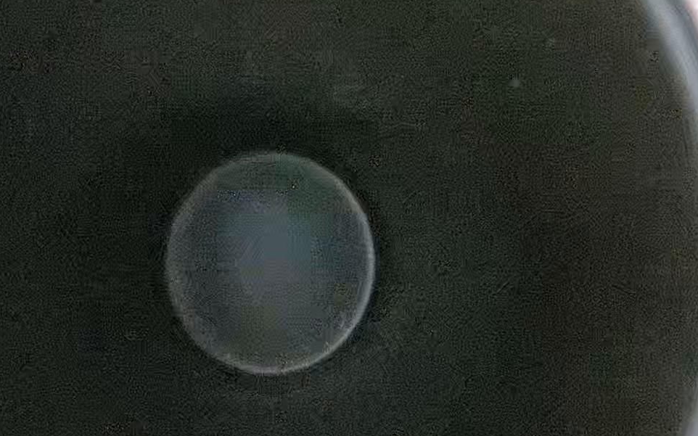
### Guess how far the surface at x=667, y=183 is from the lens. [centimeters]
~6 centimeters

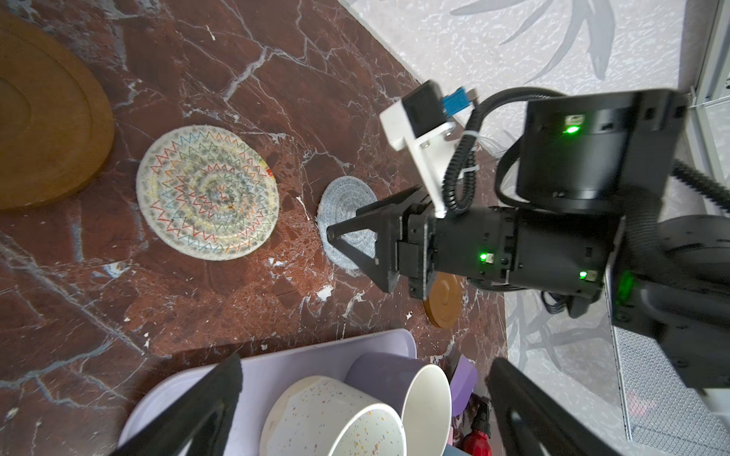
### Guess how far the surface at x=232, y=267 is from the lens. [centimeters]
~22 centimeters

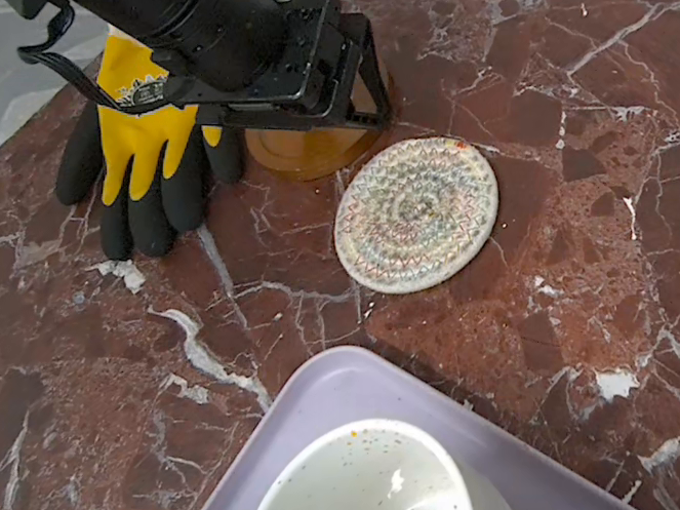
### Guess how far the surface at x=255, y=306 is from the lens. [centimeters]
~47 centimeters

